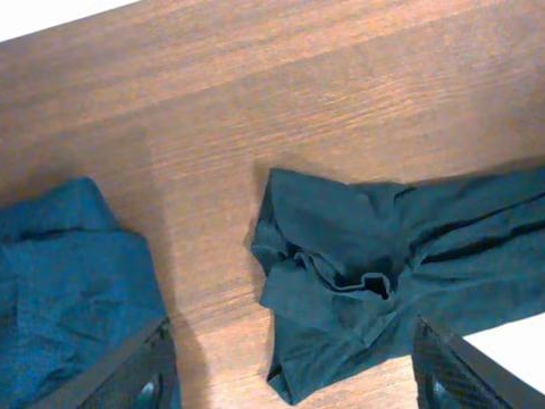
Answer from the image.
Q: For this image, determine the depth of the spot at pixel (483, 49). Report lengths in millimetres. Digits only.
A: 419
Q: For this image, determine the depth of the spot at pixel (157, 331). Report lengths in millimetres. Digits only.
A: 86
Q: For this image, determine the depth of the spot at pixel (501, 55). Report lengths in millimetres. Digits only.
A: 415
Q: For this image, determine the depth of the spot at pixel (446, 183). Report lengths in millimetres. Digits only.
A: 396
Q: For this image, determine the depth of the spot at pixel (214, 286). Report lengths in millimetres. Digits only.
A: 411
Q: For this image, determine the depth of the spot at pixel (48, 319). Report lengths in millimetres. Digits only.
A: 389
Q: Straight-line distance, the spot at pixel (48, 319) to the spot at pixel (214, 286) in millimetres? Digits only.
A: 169
